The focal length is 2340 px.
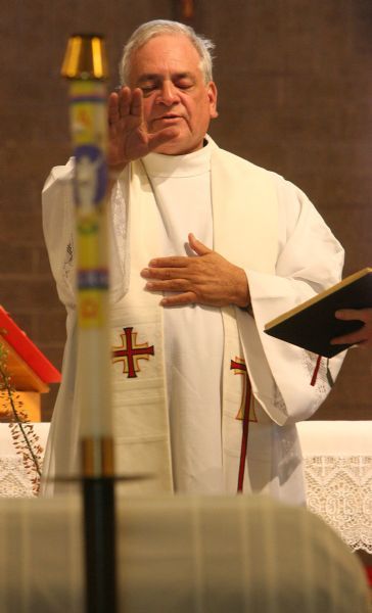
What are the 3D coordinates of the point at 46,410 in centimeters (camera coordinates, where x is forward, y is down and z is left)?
(1627, 72, 97)

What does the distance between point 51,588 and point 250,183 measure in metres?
5.88

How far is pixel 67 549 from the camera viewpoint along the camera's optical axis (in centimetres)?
229

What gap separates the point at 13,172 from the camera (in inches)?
653

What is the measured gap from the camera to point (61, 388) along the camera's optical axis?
23.2ft

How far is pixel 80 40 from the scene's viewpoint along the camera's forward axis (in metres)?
2.22

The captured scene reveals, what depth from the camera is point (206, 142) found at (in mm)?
7887

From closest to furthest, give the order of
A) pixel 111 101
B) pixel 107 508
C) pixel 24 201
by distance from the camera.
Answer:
pixel 107 508 → pixel 111 101 → pixel 24 201

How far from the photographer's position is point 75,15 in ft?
54.8

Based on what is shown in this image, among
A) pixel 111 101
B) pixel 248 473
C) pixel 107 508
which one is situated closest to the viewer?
pixel 107 508

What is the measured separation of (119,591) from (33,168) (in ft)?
47.8

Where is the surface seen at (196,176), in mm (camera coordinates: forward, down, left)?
(7668, -428, -35)

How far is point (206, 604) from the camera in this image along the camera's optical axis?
2.27 metres

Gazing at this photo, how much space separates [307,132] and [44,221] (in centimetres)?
992

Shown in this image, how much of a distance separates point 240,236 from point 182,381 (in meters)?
0.76

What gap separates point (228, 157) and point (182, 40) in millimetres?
591

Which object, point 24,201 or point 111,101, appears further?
point 24,201

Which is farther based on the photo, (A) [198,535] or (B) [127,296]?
(B) [127,296]

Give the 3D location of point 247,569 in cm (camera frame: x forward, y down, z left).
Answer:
(227, 26, -6)

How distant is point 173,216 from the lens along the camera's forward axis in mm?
7348

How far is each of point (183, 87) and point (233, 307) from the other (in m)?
0.76

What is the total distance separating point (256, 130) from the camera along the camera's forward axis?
16.9m
